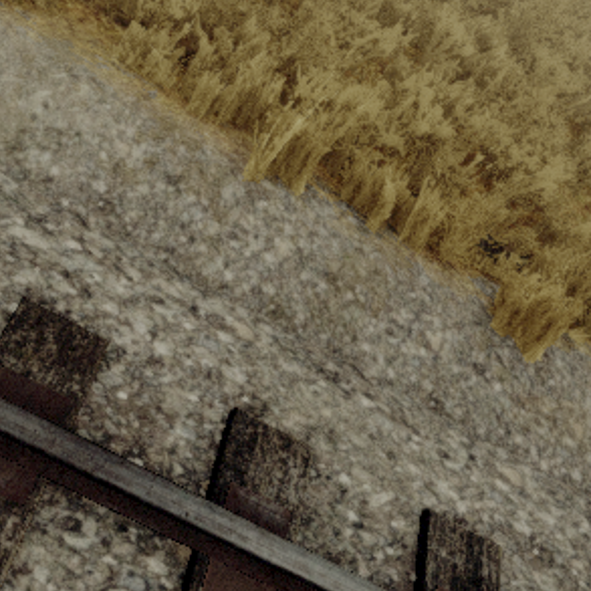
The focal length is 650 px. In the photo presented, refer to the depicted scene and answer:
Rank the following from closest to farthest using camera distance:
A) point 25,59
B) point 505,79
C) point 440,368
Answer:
point 25,59 < point 440,368 < point 505,79

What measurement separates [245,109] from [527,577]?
9.53ft

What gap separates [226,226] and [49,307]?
1125mm

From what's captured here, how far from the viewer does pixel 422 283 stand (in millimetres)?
4020

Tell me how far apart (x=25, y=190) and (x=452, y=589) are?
2.50m

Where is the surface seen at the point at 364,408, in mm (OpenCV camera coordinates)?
(286, 506, 3283)

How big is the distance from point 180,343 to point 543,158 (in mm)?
4109

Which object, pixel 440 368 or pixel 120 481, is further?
pixel 440 368

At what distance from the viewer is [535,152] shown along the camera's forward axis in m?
5.47

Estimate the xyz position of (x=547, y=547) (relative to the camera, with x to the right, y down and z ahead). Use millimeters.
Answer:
(1113, 1135, 3545)

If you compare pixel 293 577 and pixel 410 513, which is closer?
pixel 293 577

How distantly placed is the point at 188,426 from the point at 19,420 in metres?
0.77

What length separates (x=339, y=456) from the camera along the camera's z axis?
3.06 meters

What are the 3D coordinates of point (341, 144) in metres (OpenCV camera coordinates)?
(0.31, -1.09, 4.64)

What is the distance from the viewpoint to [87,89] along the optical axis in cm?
317

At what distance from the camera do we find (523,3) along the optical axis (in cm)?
633

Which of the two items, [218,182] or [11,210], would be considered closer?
[11,210]

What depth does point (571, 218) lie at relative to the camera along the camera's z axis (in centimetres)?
611

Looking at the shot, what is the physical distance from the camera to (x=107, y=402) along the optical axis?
2.53 metres

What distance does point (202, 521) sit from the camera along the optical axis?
2356 mm

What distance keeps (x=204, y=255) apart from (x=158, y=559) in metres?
1.38

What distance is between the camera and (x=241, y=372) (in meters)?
2.93

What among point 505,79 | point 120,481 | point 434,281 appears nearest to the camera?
point 120,481
